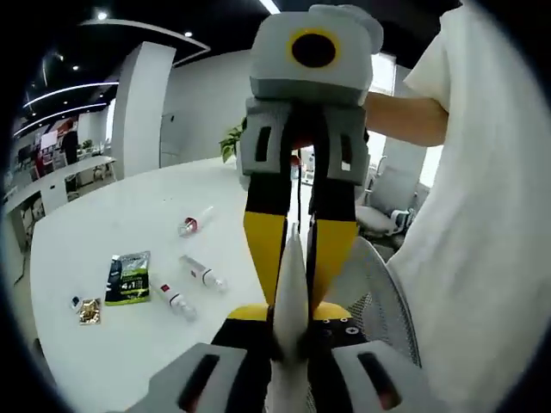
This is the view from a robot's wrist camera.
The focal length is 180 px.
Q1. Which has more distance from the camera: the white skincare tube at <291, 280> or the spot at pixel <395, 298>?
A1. That's the spot at pixel <395, 298>.

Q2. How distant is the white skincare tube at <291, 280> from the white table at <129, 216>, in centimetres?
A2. Somewhere around 67.0 centimetres.

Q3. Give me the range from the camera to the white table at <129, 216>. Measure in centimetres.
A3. 46.9 centimetres from the camera.

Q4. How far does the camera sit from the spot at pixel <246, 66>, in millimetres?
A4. Roughly 2091 millimetres.

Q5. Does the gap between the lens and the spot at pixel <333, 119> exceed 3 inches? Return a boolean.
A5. True

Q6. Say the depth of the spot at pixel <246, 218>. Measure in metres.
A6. Somewhere near 0.091 metres.

